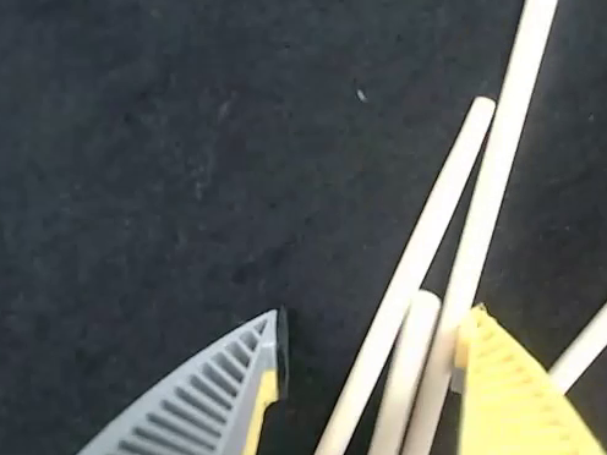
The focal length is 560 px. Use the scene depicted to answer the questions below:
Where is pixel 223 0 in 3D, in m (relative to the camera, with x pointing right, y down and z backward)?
(-0.015, -0.043, -0.106)

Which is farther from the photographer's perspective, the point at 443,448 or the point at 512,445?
the point at 443,448

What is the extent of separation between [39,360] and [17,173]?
0.125 ft

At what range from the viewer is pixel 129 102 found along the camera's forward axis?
0.11 meters

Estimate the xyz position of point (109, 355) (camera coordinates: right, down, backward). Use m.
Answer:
(-0.040, 0.027, -0.116)

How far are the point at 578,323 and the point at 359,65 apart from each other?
0.08 meters

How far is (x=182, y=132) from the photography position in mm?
110

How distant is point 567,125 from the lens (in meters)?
0.12

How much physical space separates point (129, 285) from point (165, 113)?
36mm

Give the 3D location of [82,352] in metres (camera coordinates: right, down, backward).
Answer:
(-0.046, 0.026, -0.115)

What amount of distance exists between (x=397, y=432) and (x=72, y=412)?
71 mm

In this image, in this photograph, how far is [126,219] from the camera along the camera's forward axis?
11.1cm

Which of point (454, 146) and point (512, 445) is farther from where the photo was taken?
point (454, 146)

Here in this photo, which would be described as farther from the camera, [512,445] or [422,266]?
[422,266]

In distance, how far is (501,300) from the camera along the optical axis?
0.12 metres

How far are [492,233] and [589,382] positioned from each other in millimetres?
46

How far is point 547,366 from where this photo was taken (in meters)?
0.13

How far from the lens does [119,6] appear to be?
10.4 centimetres

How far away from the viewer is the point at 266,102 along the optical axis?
0.364 feet

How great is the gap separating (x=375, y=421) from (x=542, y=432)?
1.84 inches

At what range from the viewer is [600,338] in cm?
12.9
